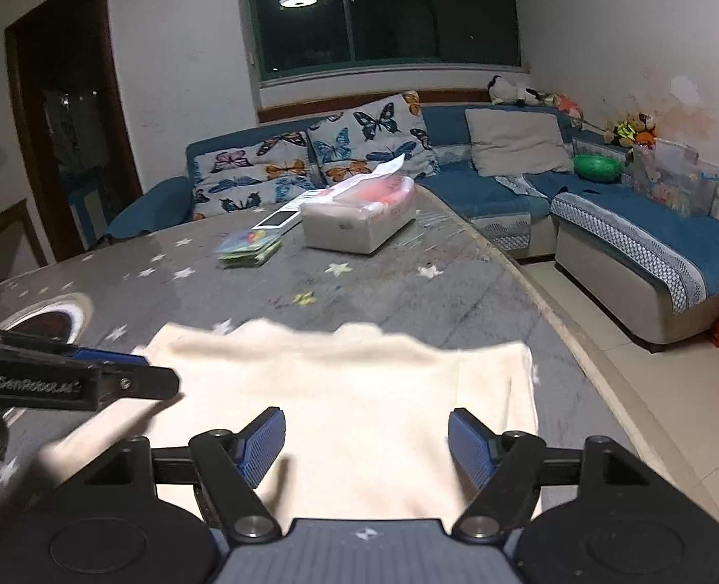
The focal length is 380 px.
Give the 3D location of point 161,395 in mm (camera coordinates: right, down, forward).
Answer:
(-102, 51, 173)

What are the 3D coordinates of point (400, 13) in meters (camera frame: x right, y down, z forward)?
(0.295, -2.121, 2.329)

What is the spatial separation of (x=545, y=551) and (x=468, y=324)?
241 mm

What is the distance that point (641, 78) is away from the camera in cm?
143.2

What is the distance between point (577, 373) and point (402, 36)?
9.790 ft

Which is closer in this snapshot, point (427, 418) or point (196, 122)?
point (427, 418)

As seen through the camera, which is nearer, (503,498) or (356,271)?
(503,498)

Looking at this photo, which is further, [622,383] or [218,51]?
[218,51]

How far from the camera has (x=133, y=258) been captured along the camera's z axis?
0.513 meters

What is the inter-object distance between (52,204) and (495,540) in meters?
2.994

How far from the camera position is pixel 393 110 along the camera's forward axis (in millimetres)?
1858

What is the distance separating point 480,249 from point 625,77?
7.181ft

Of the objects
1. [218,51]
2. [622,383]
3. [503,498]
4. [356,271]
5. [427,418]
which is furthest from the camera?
[218,51]

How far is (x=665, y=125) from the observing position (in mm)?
1382

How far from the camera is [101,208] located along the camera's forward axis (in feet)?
9.908

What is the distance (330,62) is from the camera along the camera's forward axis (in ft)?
8.112

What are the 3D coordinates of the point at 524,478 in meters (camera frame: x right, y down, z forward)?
(0.035, 0.039, 0.068)

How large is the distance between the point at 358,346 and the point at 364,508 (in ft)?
0.347

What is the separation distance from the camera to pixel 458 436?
0.118 meters

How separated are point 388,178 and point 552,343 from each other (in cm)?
26.1

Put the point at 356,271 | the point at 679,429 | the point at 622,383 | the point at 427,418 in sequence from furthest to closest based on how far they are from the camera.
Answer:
1. the point at 679,429
2. the point at 356,271
3. the point at 622,383
4. the point at 427,418

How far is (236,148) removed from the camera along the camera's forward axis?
6.073 feet

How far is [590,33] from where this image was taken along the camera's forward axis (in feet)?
5.498
